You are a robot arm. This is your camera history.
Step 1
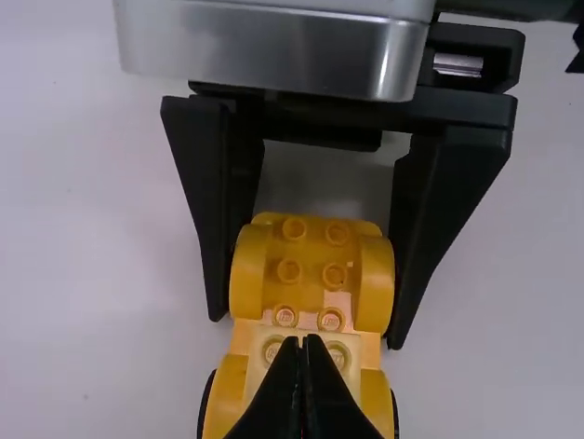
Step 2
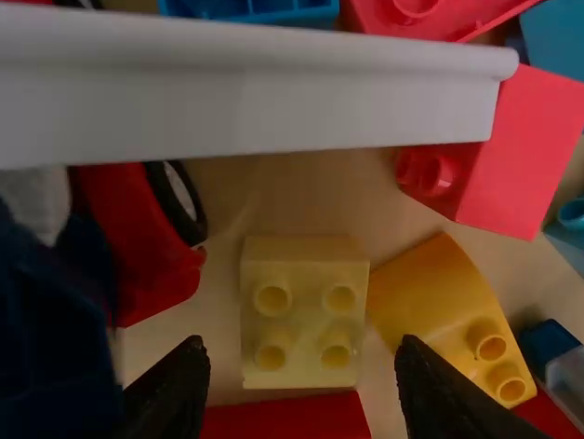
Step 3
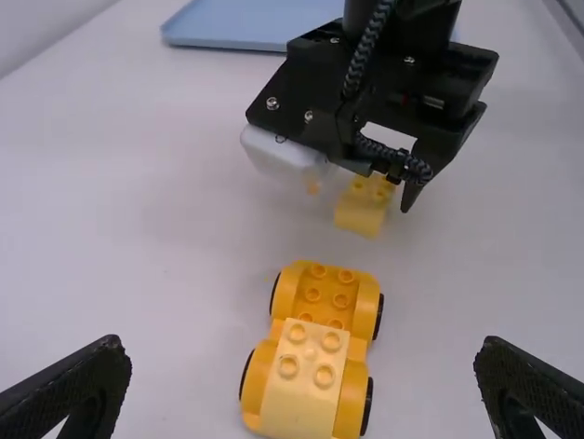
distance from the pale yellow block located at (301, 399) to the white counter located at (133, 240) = 17.1 cm
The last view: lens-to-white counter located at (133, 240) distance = 26.0 cm
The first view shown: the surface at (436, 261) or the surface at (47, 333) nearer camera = the surface at (436, 261)
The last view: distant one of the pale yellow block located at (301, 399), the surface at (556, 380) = the pale yellow block located at (301, 399)
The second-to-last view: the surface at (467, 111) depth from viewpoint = 6.5 cm
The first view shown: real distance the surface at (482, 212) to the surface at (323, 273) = 8.6 cm
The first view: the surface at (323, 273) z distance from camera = 12.7 cm
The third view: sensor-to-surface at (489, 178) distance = 29.3 cm
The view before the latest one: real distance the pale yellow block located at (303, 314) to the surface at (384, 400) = 6.0 cm
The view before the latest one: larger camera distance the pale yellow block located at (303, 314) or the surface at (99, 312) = the pale yellow block located at (303, 314)
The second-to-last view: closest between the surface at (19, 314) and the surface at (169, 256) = the surface at (19, 314)
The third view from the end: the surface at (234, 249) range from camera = 13.4 cm
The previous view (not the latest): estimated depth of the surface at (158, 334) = 11.4 cm
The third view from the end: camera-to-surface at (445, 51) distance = 10.4 cm
